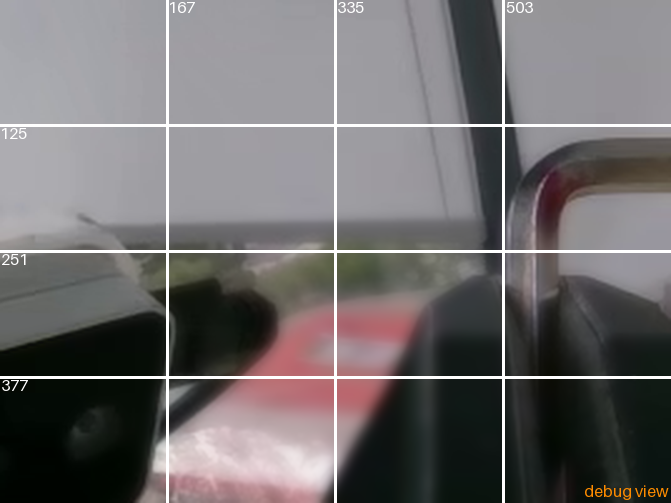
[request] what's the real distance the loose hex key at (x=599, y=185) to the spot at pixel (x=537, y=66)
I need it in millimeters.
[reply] 755 millimetres
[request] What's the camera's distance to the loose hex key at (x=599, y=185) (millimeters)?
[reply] 103 millimetres
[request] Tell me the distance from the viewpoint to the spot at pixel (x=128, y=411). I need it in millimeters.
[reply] 152 millimetres
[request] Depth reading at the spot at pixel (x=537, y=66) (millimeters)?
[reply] 829 millimetres
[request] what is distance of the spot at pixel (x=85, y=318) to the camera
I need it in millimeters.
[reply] 139 millimetres
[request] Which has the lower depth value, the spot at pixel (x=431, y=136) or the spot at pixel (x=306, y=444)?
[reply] the spot at pixel (x=306, y=444)
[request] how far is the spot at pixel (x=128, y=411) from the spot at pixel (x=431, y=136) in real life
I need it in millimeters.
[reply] 800 millimetres
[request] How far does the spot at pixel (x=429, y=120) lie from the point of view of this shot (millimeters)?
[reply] 919 millimetres
